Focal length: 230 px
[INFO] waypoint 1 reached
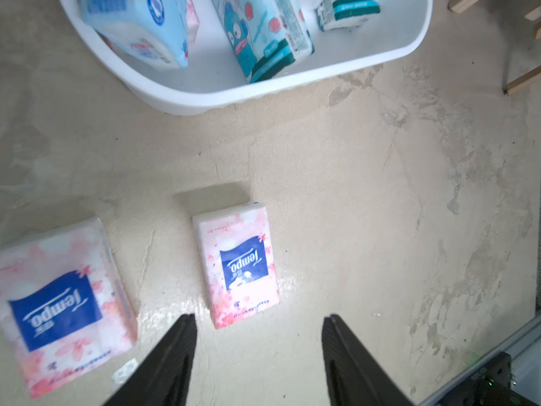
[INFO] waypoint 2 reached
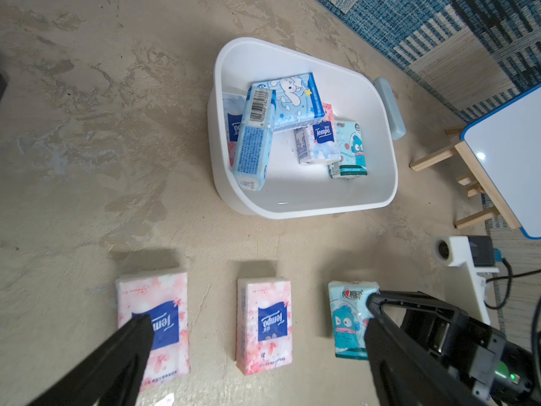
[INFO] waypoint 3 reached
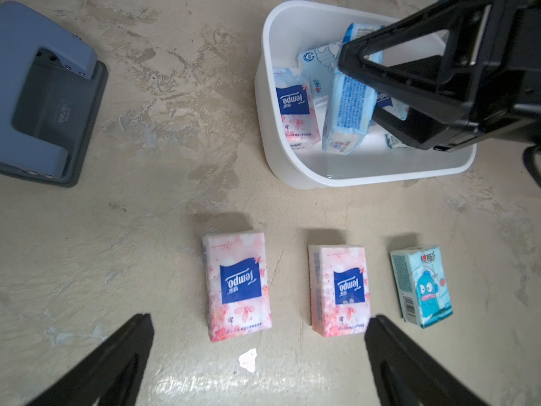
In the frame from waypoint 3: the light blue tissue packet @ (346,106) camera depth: 17.2 centimeters
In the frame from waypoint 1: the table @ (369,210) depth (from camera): 25.3 centimeters
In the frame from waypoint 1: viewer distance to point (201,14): 15.7 centimeters
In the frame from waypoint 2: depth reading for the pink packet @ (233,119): 22.3 centimeters
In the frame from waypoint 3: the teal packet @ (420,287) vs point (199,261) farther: the teal packet @ (420,287)
